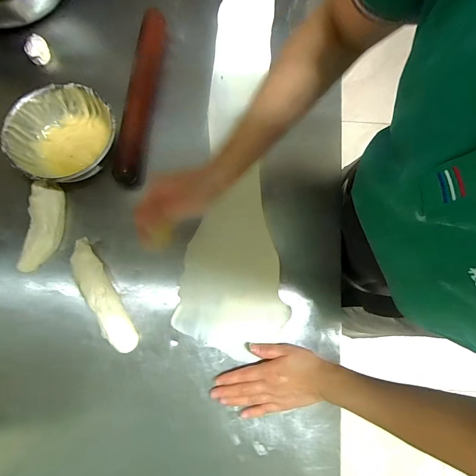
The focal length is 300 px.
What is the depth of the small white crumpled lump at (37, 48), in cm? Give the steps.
Edges: (28, 36), (47, 64)
Physical span ≈ 6.2 cm
Span in the image = √((47 - 28)² + (64 - 36)²) = 34 px
Depth = focal length · physical span / span in the image = 300 · 6.2 / 34 = 54.7 cm
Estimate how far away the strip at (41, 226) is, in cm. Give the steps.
Edges: (44, 182), (28, 273)
Physical span ≈ 14.9 cm
Span in the image = √((44 - 28)² + (273 - 182)²) = 92 px
Depth = focal length · physical span / span in the image = 300 · 14.9 / 92 = 48.6 cm
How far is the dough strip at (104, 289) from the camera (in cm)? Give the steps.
Edges: (75, 242), (130, 351)
Physical span ≈ 19.2 cm
Span in the image = √((130 - 75)² + (351 - 242)²) = 122 px
Depth = focal length · physical span / span in the image = 300 · 19.2 / 122 = 47.2 cm
